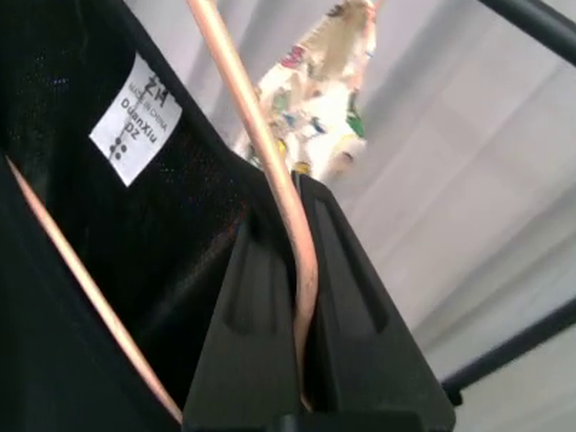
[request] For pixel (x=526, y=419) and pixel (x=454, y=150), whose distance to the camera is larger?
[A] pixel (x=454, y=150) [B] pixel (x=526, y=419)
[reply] [B] pixel (x=526, y=419)
